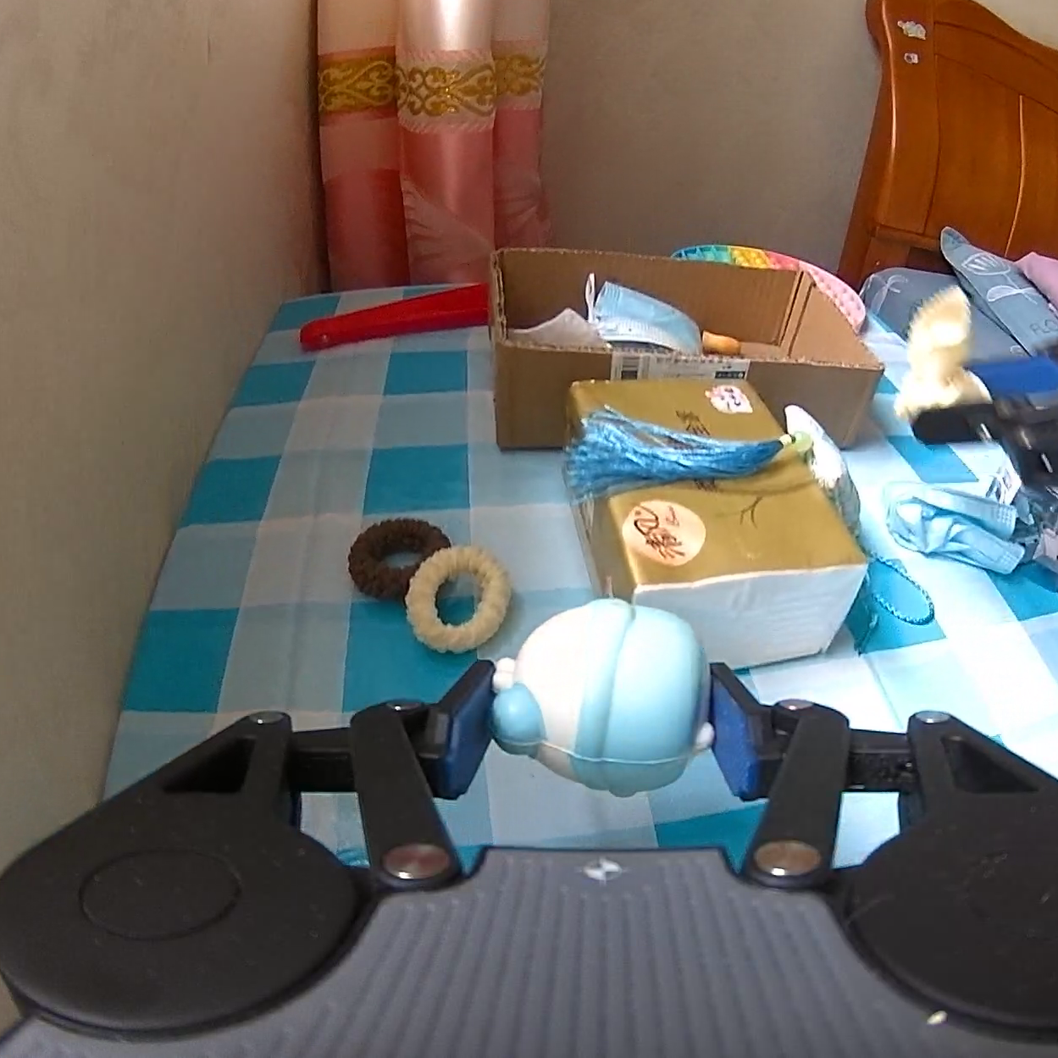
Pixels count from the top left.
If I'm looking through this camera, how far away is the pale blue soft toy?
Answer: 4.9 inches
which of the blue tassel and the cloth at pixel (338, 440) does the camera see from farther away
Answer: The cloth
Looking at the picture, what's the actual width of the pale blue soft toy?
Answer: 1.9 inches
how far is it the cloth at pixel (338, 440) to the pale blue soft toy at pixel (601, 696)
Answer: 11.2 inches
